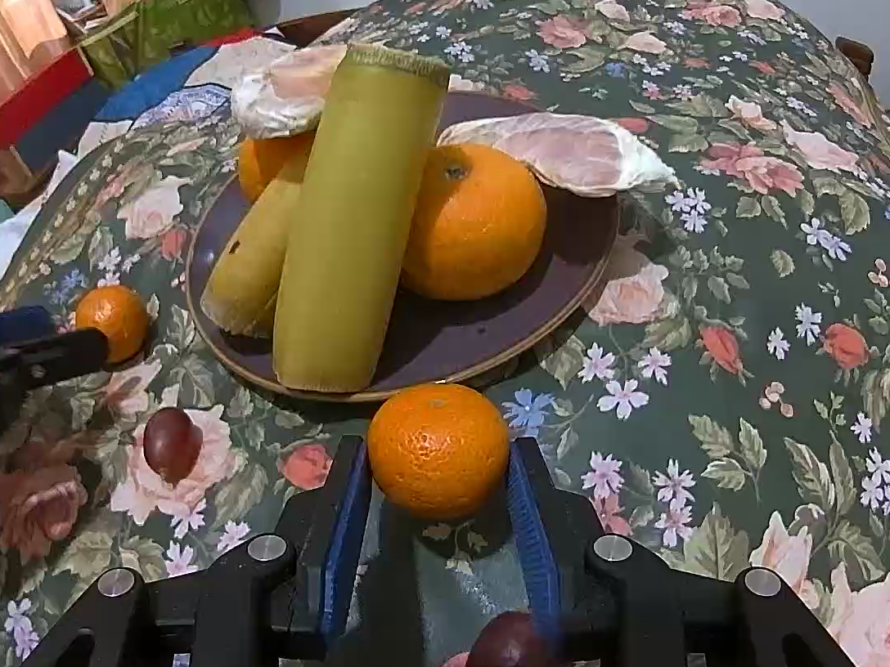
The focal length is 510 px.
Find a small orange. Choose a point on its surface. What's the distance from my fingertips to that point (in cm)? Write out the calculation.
Where the fingertips would meet: at (438, 470), depth ≈ 12.9 cm
Small orange: at (437, 444), depth ≈ 11.0 cm
Forward = object depth - fingertip depth = 11.0 - 12.9 = -1.9 cm
Right of the fingertips ≈ 0.0 cm
Down from the fingertips ≈ -1.2 cm
Distance = sqrt(forward^2 + right^2 + down^2) = sqrt((-1.9)^2 + 0.0^2 + (-1.2)^2) = 2.2 cm
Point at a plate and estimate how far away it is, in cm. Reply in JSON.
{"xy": [432, 340], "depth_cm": 18.2}
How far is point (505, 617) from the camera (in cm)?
11.5
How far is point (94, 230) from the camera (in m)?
0.26
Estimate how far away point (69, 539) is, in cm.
14.4
